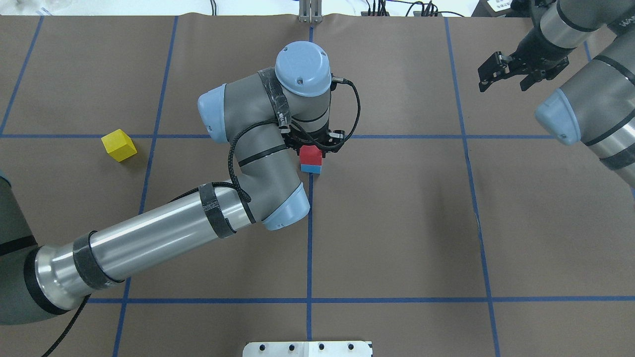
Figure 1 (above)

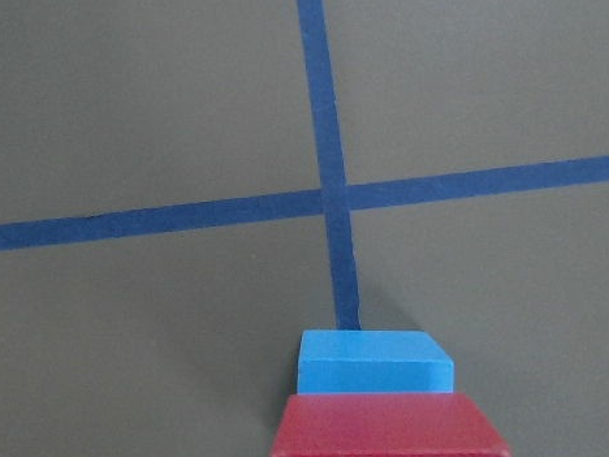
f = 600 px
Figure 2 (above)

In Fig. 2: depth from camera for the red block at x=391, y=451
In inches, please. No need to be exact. roughly 5 inches
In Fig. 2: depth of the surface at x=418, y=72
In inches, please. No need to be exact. roughly 9 inches
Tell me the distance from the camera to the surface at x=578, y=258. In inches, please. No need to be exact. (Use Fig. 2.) roughly 9 inches
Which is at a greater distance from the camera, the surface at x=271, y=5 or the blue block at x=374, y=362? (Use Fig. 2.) the surface at x=271, y=5
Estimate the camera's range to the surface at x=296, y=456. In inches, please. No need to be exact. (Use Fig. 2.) roughly 5 inches
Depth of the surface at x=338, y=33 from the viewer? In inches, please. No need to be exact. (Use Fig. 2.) roughly 9 inches
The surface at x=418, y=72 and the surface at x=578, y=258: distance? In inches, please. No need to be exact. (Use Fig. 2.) roughly 4 inches
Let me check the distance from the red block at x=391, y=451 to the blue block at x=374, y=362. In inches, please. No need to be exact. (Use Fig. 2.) roughly 2 inches
